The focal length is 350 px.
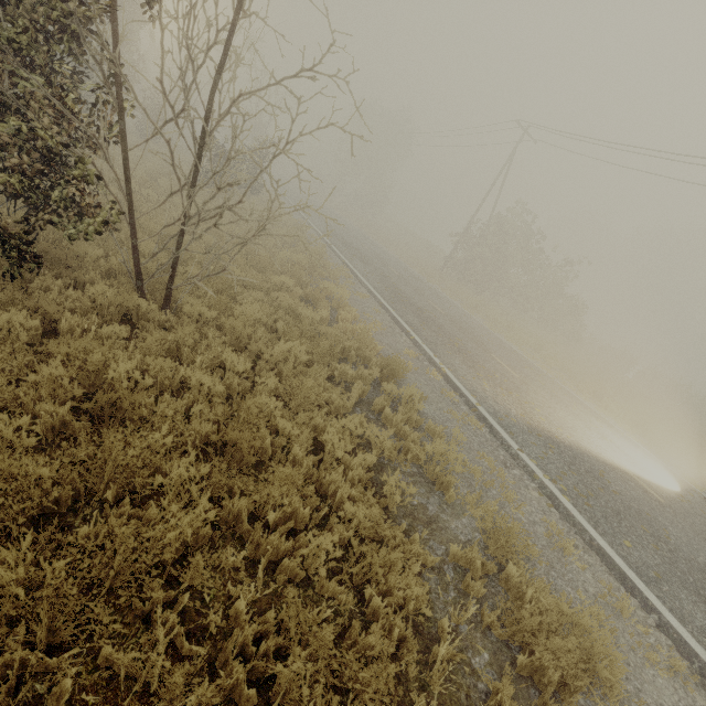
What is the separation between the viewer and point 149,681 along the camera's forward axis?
2605 millimetres

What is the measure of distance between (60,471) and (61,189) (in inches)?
169

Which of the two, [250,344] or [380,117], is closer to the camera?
[250,344]

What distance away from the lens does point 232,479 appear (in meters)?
4.07

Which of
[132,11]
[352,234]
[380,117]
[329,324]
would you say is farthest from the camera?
[380,117]

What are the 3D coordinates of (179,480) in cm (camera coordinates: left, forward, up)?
(174, 354, -128)

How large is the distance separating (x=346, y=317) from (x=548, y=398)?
711 cm

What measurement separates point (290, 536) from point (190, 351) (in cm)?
347

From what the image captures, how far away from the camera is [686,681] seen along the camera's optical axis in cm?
429

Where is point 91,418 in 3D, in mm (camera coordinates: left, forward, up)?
(2917, 3930, -731)

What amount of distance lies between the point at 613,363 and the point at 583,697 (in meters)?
28.5

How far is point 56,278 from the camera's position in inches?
245

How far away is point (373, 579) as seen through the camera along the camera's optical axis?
3664 mm

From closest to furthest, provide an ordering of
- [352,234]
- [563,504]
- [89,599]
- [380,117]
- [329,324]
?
1. [89,599]
2. [563,504]
3. [329,324]
4. [352,234]
5. [380,117]

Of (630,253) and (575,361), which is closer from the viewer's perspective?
(575,361)

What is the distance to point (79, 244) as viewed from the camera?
23.7 feet

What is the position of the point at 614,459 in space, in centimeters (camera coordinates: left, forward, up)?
(-683, 920, -278)

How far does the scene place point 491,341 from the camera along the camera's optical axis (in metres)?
15.2

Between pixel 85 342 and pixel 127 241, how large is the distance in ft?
16.2

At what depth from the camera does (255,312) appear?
7.53m

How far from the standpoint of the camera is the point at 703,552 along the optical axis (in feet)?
22.6

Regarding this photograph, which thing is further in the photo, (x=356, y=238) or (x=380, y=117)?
(x=380, y=117)
